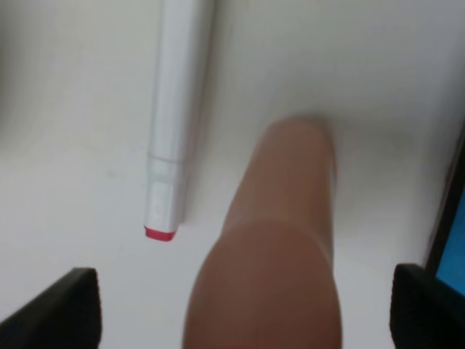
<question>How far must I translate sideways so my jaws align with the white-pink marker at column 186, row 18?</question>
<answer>left by 1.9 cm</answer>
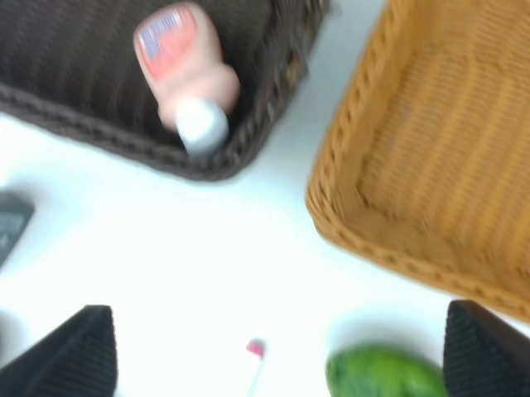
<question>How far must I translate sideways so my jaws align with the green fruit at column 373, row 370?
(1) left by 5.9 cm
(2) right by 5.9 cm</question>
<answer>(2)</answer>
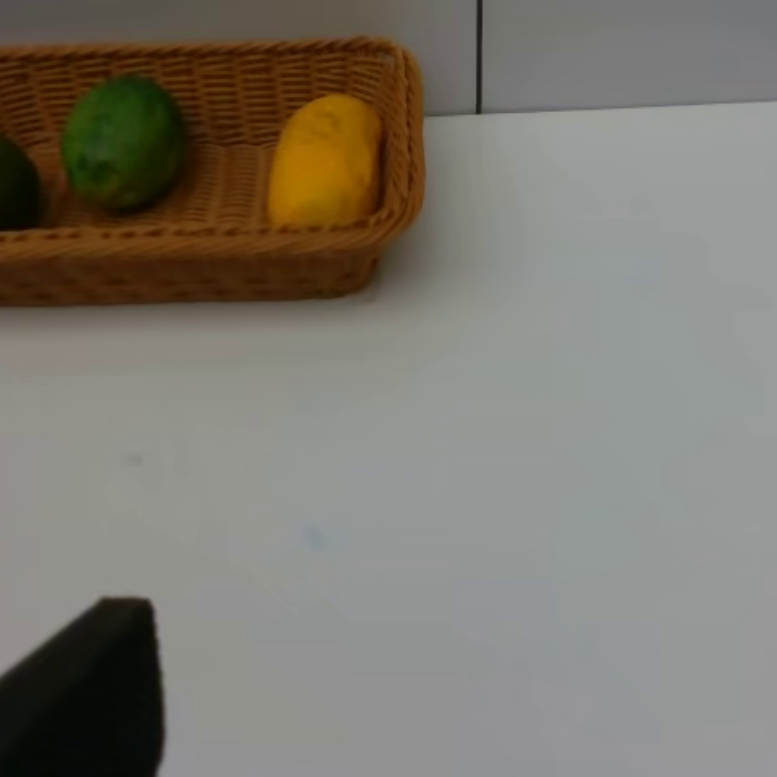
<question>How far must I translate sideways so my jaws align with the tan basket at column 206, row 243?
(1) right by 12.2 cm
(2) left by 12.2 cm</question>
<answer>(2)</answer>
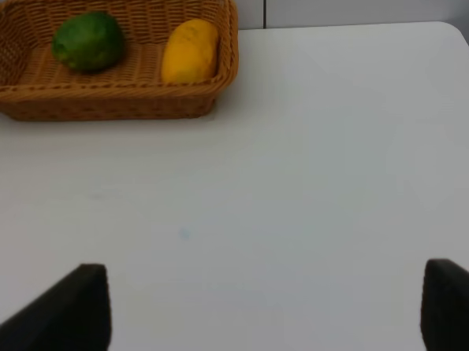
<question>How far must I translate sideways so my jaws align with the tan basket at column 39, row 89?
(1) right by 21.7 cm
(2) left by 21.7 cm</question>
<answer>(2)</answer>
